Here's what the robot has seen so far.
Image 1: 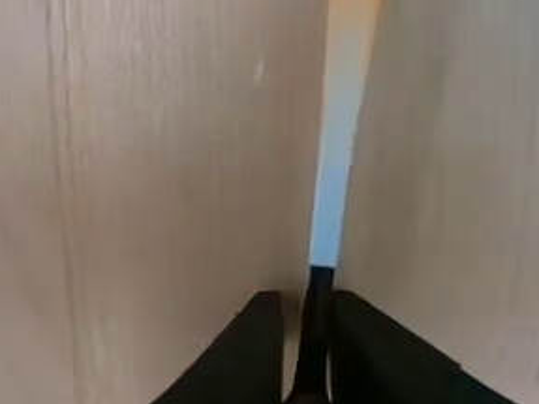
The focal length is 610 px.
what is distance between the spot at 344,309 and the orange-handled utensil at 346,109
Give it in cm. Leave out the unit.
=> 3.2
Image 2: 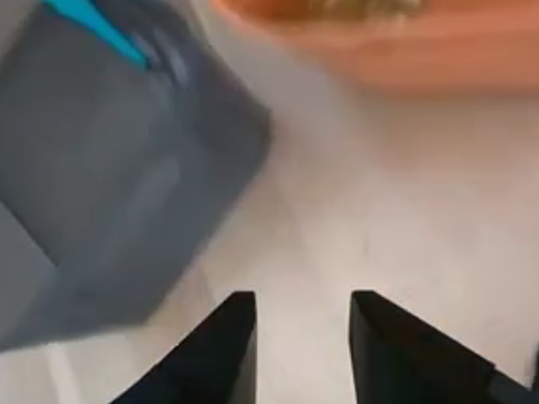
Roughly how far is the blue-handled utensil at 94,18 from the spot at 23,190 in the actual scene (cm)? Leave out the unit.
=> 9.7
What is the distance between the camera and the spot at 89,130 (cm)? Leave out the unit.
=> 30.1
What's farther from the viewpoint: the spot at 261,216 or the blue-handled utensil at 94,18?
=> blue-handled utensil at 94,18
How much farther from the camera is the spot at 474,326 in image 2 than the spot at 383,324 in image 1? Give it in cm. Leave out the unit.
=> 12.2
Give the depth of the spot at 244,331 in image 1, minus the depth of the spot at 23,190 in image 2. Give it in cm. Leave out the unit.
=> -22.6
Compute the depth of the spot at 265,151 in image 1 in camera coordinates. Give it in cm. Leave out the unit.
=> 10.1
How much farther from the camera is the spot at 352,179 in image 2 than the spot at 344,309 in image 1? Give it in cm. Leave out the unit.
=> 14.4
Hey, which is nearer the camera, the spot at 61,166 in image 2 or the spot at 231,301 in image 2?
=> spot at 231,301 in image 2
